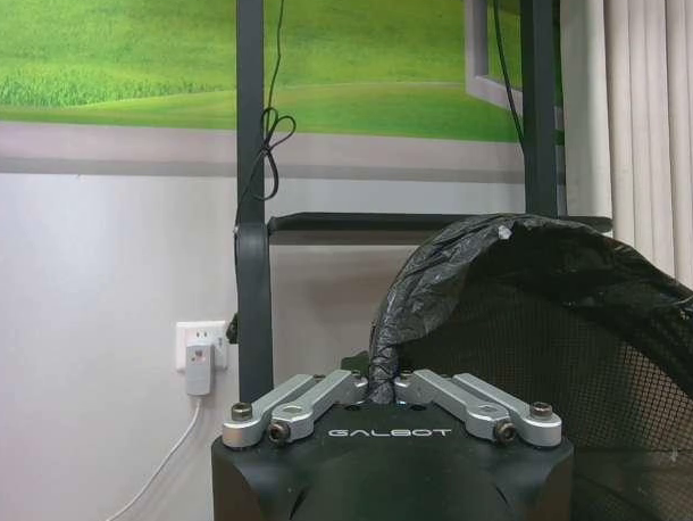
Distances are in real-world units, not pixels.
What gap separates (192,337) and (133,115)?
1.302 ft

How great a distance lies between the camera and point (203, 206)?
0.794m

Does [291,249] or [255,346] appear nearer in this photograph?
[255,346]

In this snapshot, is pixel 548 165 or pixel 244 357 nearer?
pixel 244 357

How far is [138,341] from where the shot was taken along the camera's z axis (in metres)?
0.767

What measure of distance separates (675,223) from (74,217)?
3.524ft

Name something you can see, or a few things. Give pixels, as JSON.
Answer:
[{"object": "bin", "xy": [556, 360]}, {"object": "black plastic liner", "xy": [442, 269]}]

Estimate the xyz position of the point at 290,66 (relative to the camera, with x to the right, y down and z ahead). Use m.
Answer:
(-0.104, -0.360, 0.829)

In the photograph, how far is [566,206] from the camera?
2.972 feet

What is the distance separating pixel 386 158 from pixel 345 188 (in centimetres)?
10.0

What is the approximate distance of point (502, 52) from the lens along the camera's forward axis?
0.874 m

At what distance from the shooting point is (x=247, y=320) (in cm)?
53.8

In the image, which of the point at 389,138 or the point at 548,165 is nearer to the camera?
the point at 548,165

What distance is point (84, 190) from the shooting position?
756 mm

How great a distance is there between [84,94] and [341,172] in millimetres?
457

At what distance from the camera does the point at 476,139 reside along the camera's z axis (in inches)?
35.47

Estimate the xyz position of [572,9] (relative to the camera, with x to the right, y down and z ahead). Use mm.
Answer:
(437, -485, 853)

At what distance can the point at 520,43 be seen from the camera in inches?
32.59
